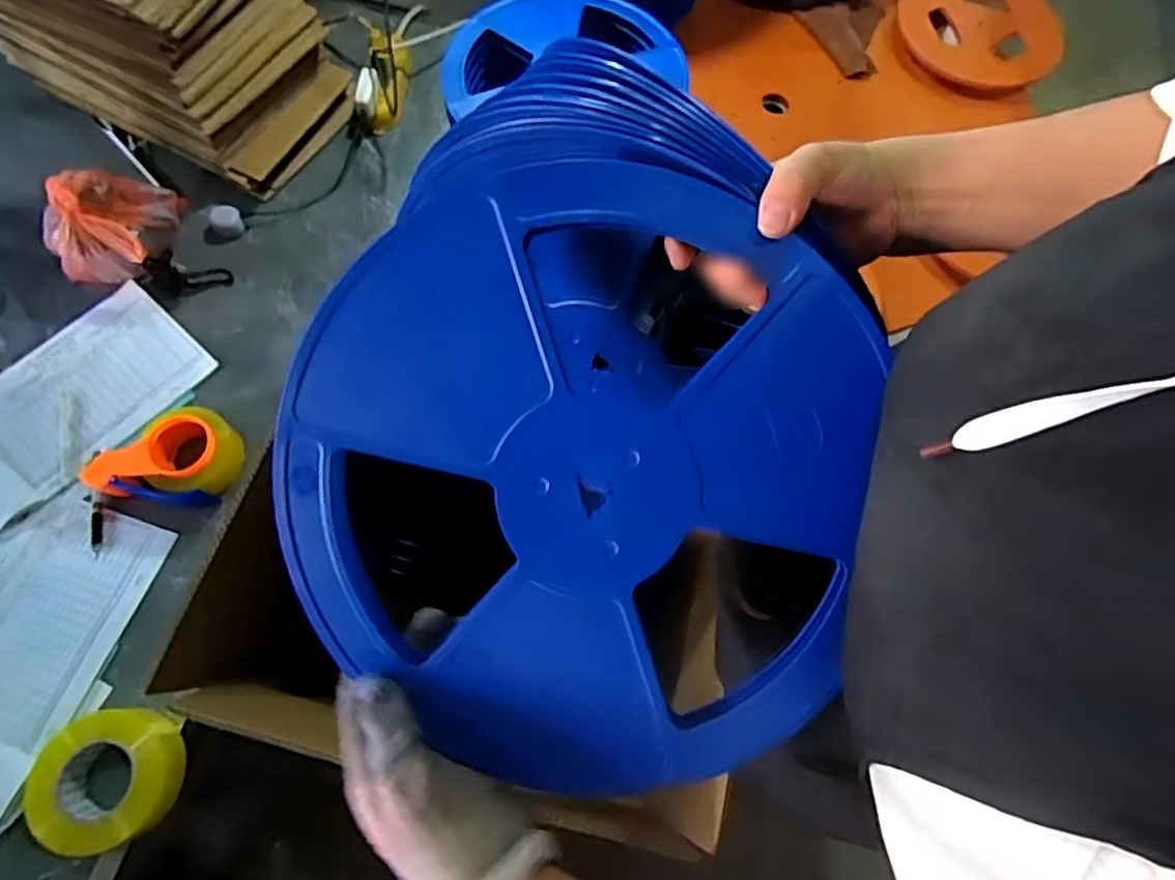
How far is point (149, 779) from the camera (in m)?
0.664
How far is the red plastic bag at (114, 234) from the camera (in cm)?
88.1
